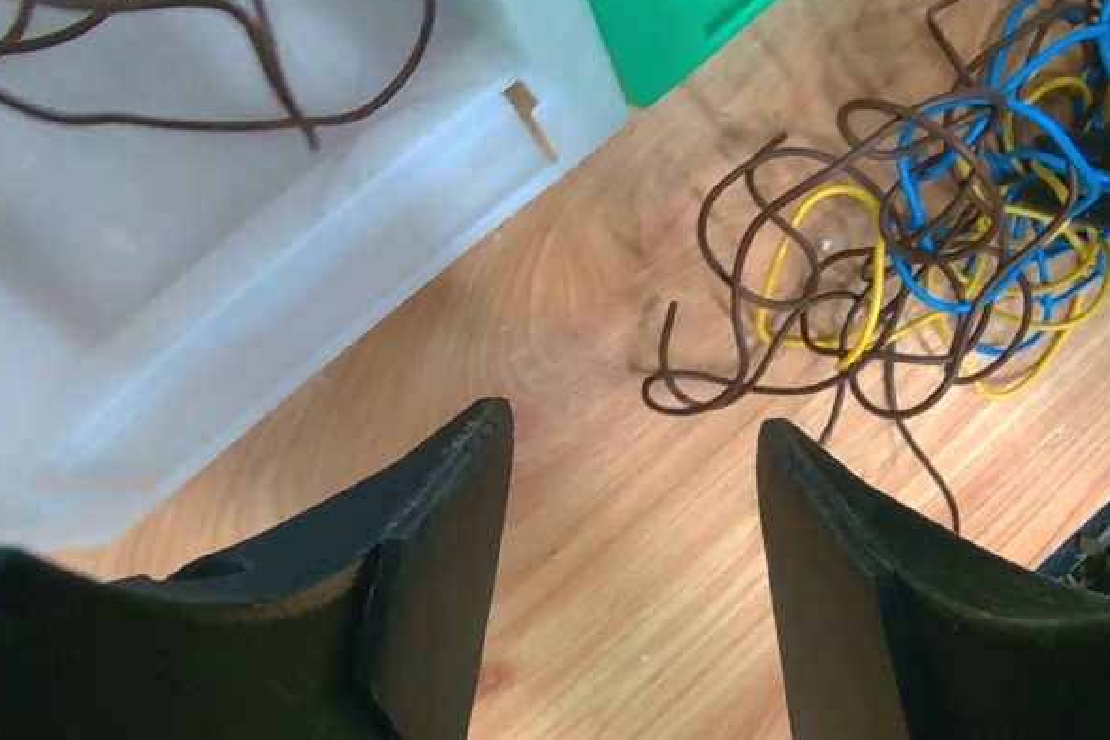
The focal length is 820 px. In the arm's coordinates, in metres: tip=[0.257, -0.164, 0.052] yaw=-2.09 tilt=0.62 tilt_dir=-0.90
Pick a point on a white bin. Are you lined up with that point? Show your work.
White bin: pixel (98, 281)
Spot straight below the gripper: (589, 351)
Gap right in the image ≈ -0.097 m
Gap up in the image ≈ 0.022 m
Image right, in the arm's axes = (cos(yaw), sin(yaw)) = (cos(-2.09), sin(-2.09)) = (-0.496, -0.868)
Image up, in the arm's axes = (-sin(yaw), cos(yaw)) = (0.868, -0.496)
Move = gap right · image right + gap up · image up = -0.097 · (-0.496, -0.868) + 0.022 · (0.868, -0.496) = (0.067, 0.073) m
Target = tip + move = (0.257, -0.164) + (0.067, 0.073) = (0.324, -0.091) m
Length of the move = √(0.067² + 0.073²) = 0.099 m
Lined up (within 0.02 m)? 0.099 ≥ 0.02, so no
